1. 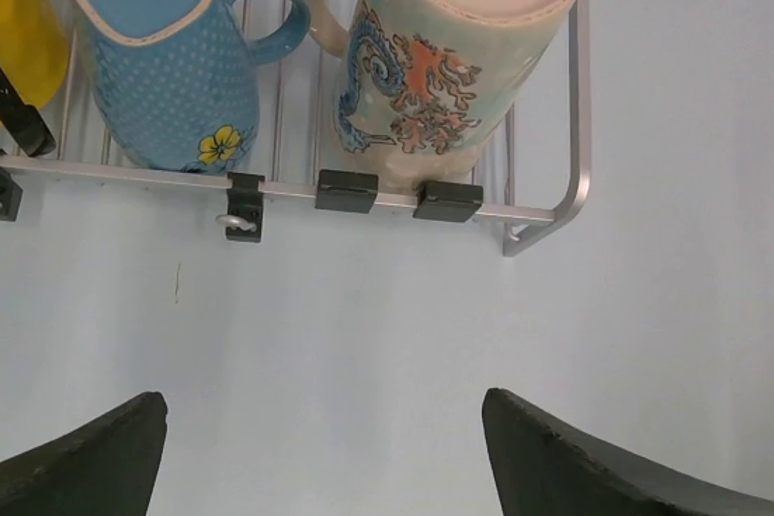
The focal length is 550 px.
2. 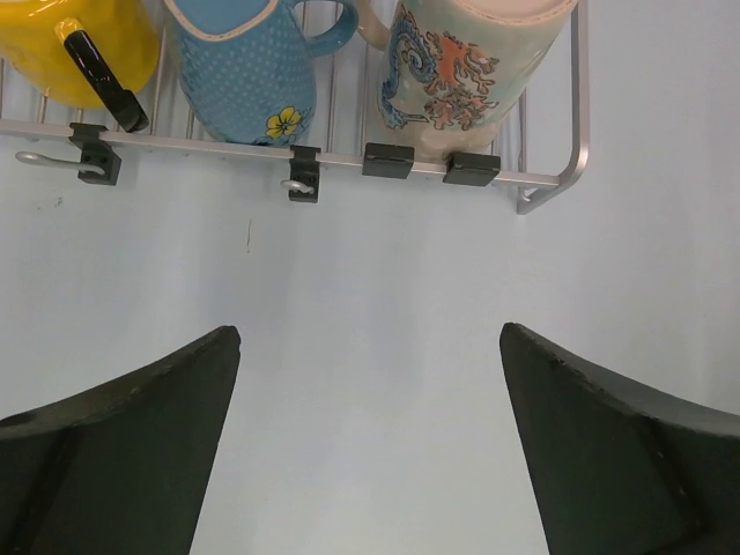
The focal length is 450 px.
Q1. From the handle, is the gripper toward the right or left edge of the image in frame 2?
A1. right

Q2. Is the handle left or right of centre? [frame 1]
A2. left

